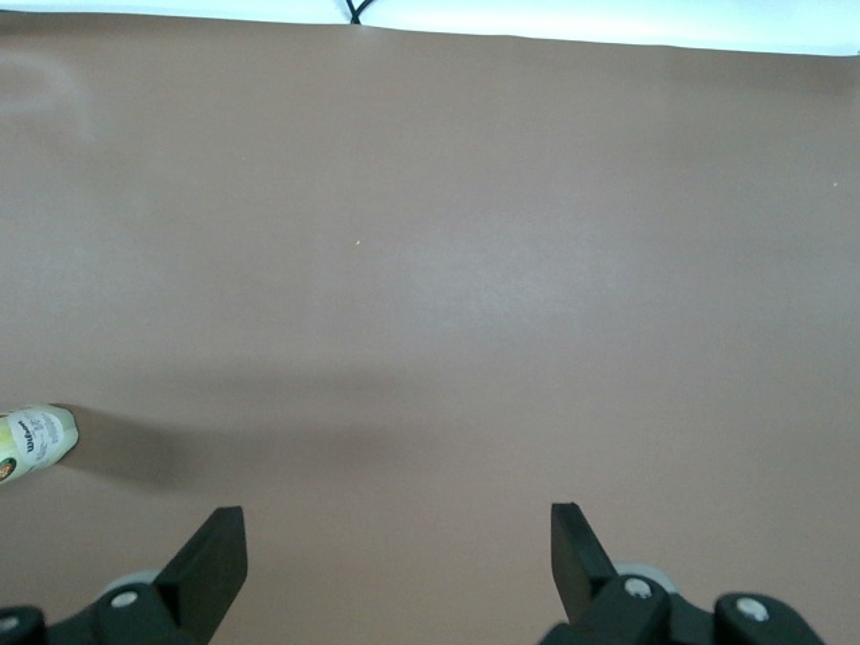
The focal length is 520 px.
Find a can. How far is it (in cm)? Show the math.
Position in the image: (34, 438)
Edges: (29, 408), (41, 468)
Size in pixels = √((41 − 29)² + (468 − 408)²) = 61 px
Actual size ≈ 6.8 cm
Distance = focal length × actual size / size in pixels = 520 × 6.8 / 61 = 58.0 cm
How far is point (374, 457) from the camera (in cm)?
63.6
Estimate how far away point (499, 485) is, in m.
0.641
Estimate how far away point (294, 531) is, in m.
0.636
